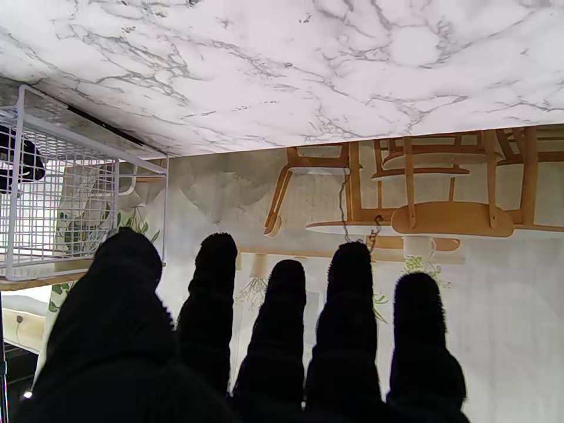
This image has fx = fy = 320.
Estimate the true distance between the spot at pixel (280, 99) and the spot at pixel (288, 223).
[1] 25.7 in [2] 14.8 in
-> 2
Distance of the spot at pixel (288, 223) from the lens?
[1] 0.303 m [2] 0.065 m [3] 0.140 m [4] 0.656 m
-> 4
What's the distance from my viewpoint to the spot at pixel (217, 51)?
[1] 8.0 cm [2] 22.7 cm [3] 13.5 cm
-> 2
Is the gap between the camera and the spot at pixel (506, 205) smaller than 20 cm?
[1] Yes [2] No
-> 2
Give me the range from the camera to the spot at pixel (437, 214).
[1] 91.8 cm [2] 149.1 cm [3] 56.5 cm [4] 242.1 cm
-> 3
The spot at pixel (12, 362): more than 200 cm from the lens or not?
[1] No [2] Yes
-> 2
